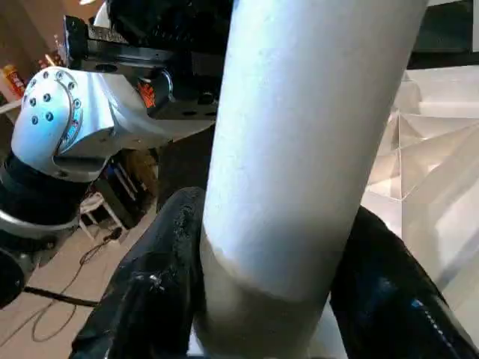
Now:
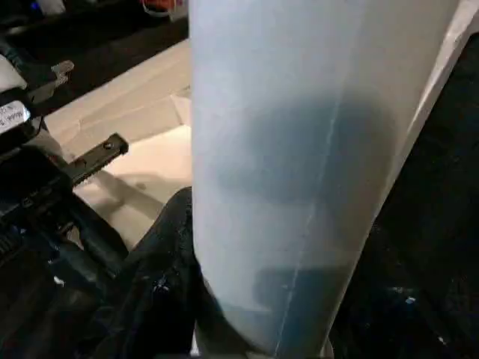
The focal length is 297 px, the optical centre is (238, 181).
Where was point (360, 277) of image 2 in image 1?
on the gripper
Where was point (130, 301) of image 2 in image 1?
on the gripper
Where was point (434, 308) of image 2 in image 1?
on the gripper
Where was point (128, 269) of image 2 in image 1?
on the gripper
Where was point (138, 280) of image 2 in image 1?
on the gripper
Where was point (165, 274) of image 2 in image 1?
on the gripper
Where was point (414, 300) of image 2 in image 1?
on the gripper
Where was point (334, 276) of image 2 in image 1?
on the gripper
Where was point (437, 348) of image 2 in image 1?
on the gripper
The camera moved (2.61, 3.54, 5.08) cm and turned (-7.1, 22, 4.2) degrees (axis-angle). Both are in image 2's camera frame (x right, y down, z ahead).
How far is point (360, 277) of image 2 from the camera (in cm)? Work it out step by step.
Match in image 1: it moves with the camera, so can't triangulate
Estimated depth ≈ 6.7 cm
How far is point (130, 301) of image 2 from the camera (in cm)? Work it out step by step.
Match in image 1: it moves with the camera, so can't triangulate
Estimated depth ≈ 5.7 cm
